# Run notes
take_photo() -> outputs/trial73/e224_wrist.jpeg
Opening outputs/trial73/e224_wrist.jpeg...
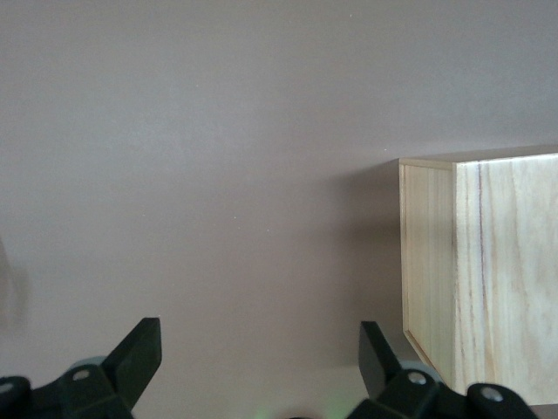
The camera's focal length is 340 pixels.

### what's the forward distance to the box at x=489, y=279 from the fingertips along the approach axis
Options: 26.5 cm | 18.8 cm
26.5 cm

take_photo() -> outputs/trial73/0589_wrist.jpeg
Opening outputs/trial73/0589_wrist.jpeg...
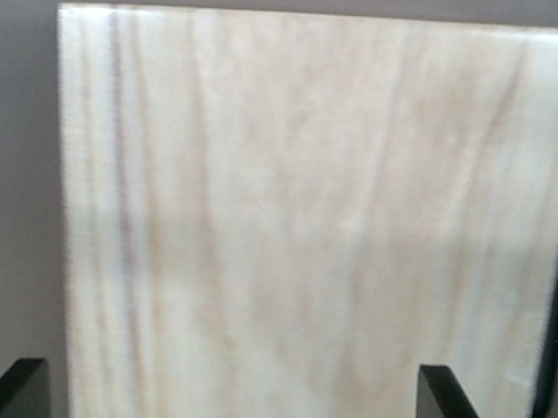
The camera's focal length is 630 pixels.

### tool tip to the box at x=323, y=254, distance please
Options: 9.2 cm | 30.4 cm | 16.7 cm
16.7 cm

